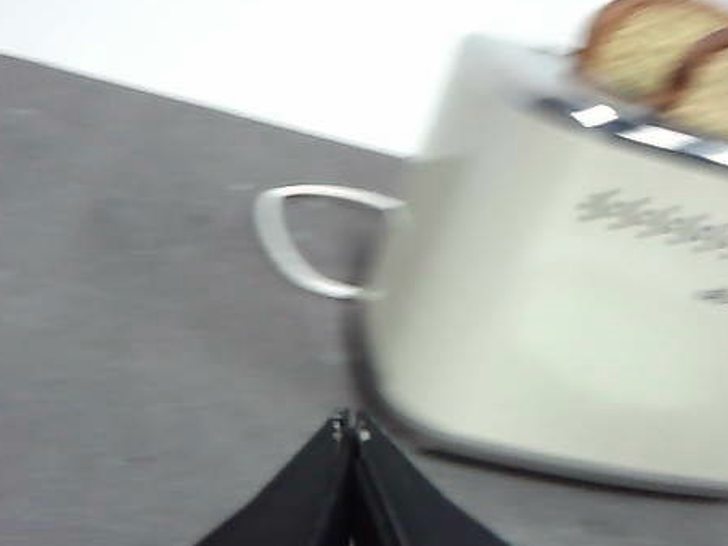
Distance from point column 24, row 309 to point column 254, row 283?
1: 51cm 2: 14cm 3: 96cm 4: 27cm
-> 2
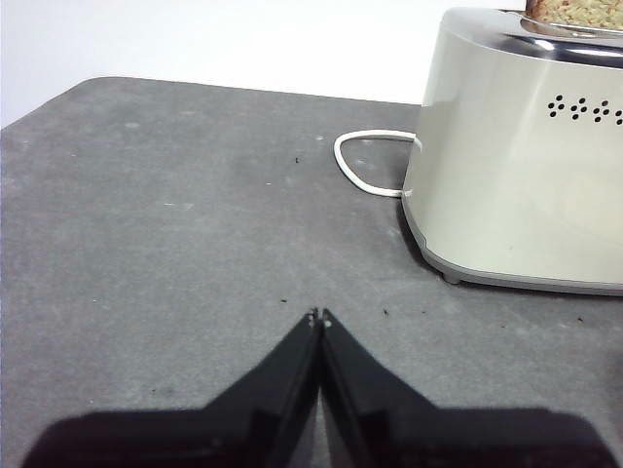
Distance from point column 605, row 265 to point column 175, row 208?
1: 36cm 2: 20cm 3: 112cm 4: 63cm
-> 1
